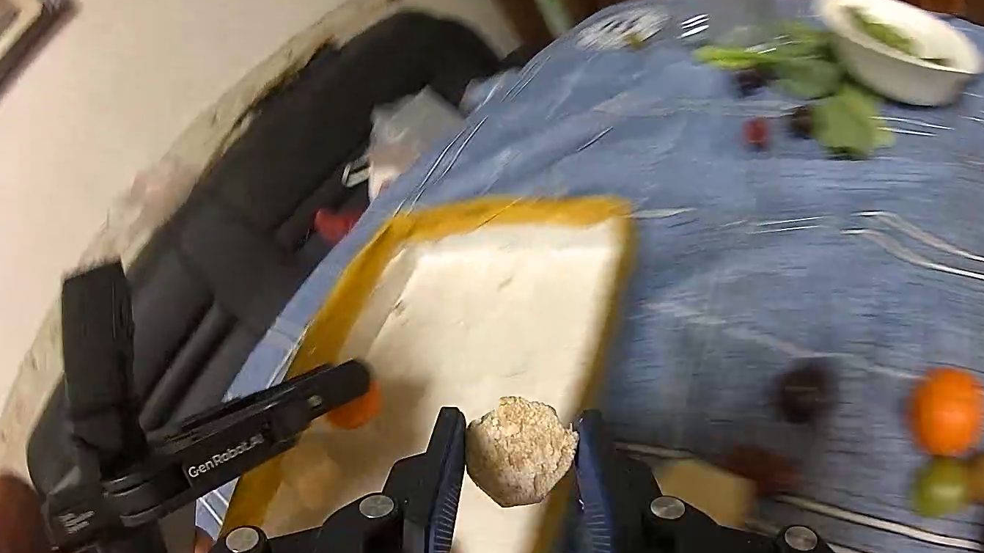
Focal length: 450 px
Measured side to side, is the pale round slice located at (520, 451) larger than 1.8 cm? Yes
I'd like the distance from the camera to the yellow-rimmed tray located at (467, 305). Roughly 29.7 cm
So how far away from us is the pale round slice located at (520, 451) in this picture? Roughly 11.0 cm
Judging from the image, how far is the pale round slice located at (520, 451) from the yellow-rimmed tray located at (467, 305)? Roughly 19.3 cm
